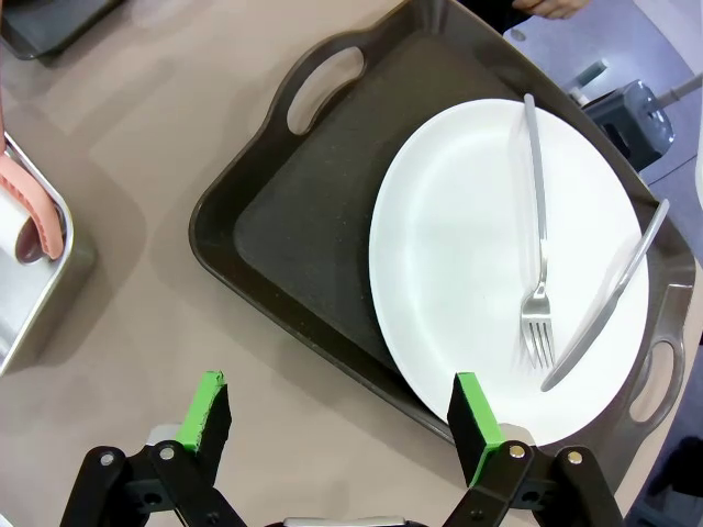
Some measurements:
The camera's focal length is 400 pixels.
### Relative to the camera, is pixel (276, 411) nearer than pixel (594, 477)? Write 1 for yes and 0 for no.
0

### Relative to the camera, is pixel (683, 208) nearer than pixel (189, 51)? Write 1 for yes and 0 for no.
0

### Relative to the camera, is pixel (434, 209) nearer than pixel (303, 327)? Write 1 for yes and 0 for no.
0

